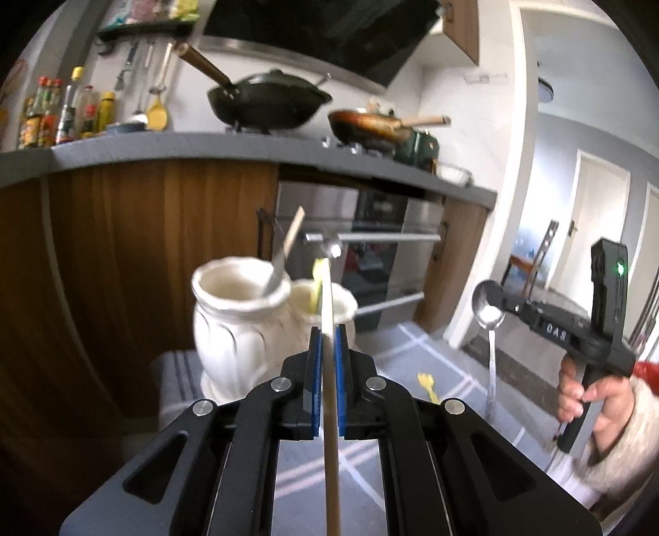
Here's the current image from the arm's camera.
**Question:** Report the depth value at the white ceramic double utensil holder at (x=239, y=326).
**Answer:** about 0.181 m

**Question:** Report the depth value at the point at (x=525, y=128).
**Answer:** about 0.769 m

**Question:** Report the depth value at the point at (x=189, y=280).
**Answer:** about 0.450 m

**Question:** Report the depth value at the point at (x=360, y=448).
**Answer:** about 0.224 m

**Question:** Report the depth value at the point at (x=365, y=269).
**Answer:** about 0.712 m

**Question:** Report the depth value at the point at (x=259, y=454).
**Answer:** about 0.048 m

